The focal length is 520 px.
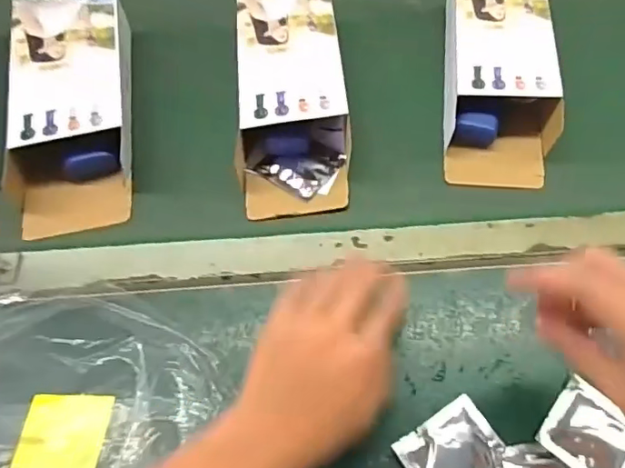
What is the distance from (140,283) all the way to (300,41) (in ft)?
0.890

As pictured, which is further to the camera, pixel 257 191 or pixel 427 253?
pixel 257 191

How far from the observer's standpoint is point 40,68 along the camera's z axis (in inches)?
21.49

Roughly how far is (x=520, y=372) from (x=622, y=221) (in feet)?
0.563

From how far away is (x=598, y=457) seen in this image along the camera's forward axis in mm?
344

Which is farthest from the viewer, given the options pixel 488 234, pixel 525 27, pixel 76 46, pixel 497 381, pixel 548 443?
pixel 76 46

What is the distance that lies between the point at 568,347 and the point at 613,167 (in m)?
0.429

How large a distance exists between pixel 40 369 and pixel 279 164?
0.258m

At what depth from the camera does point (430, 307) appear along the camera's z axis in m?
0.422

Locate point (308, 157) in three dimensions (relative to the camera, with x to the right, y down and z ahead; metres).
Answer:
(0.000, -0.073, 0.516)

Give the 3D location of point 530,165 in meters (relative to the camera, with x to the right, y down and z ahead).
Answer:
(0.210, -0.065, 0.476)

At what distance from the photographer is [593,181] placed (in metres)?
0.629

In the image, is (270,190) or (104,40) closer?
(270,190)

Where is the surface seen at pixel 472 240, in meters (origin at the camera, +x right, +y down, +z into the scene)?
(0.144, 0.006, 0.450)

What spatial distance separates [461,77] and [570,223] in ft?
0.548

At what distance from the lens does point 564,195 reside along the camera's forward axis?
650 millimetres

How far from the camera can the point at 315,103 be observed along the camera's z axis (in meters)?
0.484

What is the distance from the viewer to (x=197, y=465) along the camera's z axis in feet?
1.008

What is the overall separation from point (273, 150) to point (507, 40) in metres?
0.251

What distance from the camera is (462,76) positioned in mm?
477

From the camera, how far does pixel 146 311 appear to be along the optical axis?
0.447 meters

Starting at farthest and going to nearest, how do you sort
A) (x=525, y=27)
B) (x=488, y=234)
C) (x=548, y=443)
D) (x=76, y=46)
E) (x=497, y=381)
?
1. (x=76, y=46)
2. (x=525, y=27)
3. (x=488, y=234)
4. (x=497, y=381)
5. (x=548, y=443)
